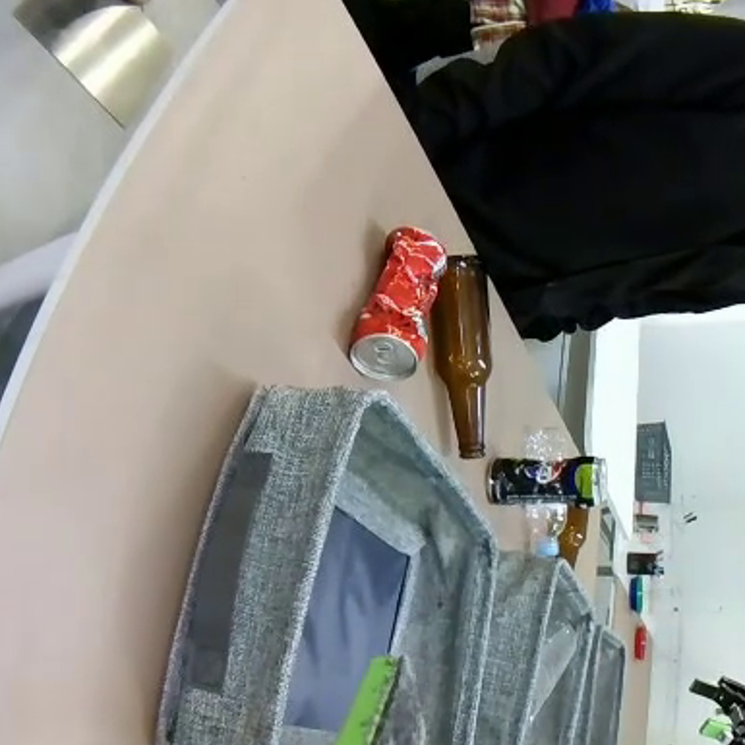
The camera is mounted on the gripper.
I'd like to know the width of the brown bottle at 461,353. Answer in mm.
54 mm.
Actual length of the brown bottle at 461,353, please. Answer in mm.
195 mm.
Which has more distance from the camera: the black-and-blue can at 540,480 or the brown bottle at 461,353?
The black-and-blue can.
What's the camera depth reading for the crushed red-and-white can at 399,302 in mm?
519 mm.
